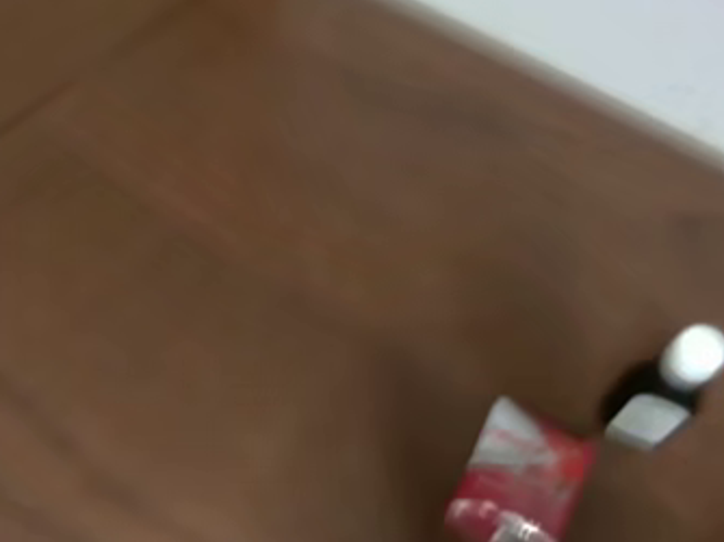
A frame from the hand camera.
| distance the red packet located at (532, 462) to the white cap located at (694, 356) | 12cm |
